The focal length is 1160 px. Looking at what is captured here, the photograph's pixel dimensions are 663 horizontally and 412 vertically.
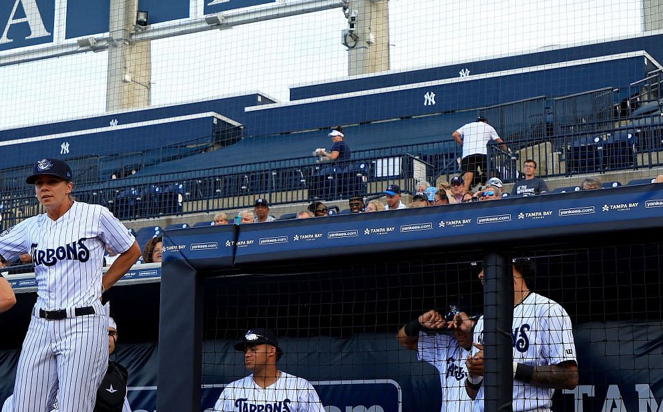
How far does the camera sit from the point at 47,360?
4728mm

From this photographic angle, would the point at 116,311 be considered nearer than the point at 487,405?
No

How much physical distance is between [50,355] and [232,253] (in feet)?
2.95

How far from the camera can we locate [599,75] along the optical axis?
16315 mm

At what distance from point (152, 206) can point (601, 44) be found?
7.75m

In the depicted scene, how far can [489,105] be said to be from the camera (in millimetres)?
17099

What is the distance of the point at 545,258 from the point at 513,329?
87cm

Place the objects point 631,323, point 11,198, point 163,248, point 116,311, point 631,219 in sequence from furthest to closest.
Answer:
point 11,198 > point 116,311 > point 631,323 > point 163,248 > point 631,219

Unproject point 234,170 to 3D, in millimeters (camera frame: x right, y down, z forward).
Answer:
(-1414, -520, 16921)

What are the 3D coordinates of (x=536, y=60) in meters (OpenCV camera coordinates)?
(3.42, -2.43, 19.16)

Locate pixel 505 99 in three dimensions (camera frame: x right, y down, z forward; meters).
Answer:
(2.58, -1.59, 17.09)

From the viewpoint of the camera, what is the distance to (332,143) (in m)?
14.3

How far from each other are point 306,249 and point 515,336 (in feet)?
4.51

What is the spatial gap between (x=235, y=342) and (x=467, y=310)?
1.65 m

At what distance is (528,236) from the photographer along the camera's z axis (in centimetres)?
407

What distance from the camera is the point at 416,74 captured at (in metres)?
20.3

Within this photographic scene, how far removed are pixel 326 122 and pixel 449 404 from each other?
43.3 feet

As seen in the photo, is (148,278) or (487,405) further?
(148,278)

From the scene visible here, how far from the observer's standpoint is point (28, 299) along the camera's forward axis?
25.6 ft

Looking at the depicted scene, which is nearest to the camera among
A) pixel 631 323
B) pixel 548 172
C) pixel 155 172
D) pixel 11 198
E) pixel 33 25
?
pixel 631 323

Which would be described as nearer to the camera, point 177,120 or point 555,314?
point 555,314

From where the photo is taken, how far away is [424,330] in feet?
18.5

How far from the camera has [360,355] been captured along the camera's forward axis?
6.79 m
